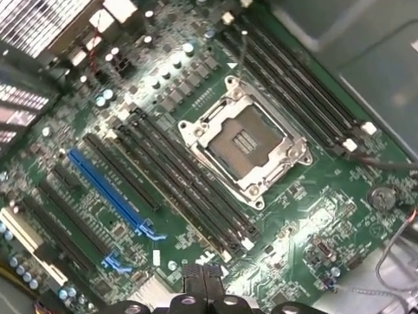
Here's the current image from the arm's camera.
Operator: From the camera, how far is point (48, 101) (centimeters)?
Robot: 28.8 cm
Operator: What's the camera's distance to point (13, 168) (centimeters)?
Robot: 29.9 cm
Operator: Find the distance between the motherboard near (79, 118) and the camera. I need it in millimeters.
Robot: 299 mm
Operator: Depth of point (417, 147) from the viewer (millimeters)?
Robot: 285 mm
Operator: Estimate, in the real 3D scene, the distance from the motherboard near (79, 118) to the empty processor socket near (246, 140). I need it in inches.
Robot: 5.9 in
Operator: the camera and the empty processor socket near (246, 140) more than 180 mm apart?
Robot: yes
